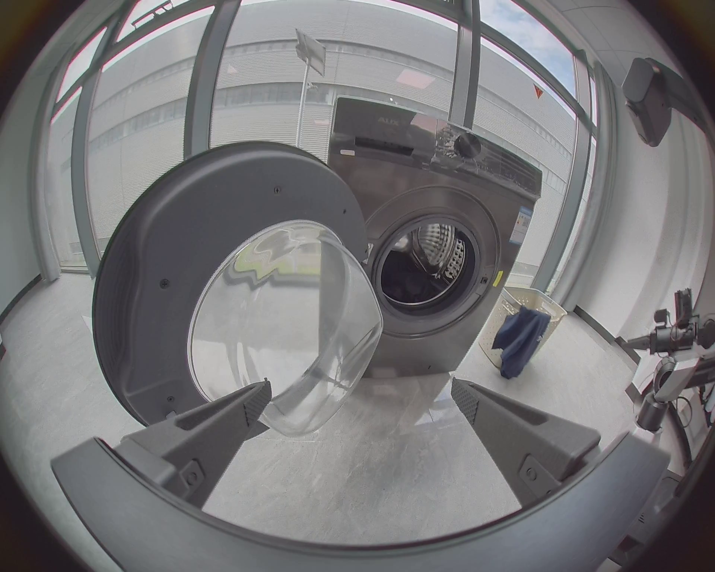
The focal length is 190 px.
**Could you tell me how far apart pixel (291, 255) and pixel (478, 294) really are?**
~57.5 centimeters.

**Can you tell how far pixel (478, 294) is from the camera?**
~55.5 centimeters.

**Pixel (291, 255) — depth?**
~21.8 centimeters.

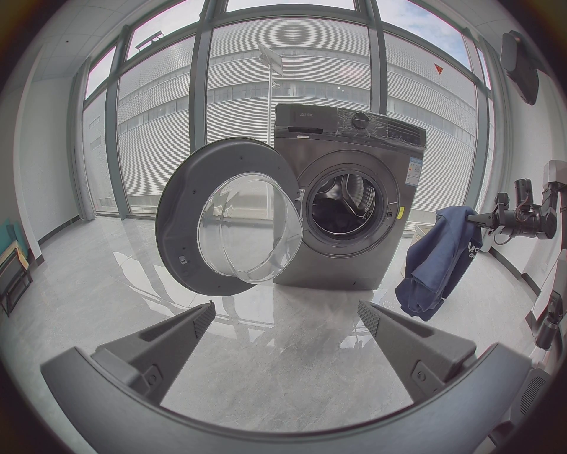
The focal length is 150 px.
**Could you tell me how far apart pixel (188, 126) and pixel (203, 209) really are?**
~136.9 centimeters.

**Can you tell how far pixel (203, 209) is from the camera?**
~30.0 centimeters.

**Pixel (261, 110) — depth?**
~106.8 centimeters.

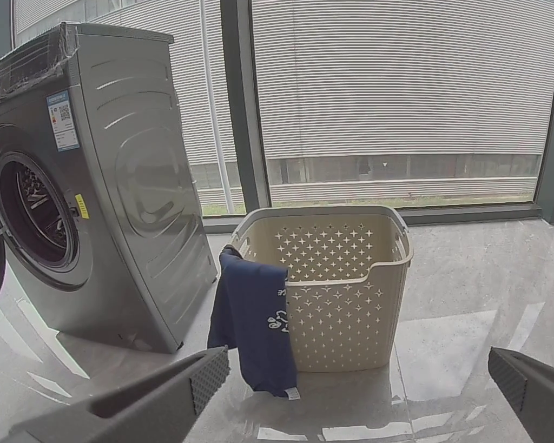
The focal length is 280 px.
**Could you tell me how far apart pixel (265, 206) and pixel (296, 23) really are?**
~79.2 centimeters.

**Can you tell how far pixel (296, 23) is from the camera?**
~97.1 centimeters.

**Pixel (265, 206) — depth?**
~130.7 centimeters.

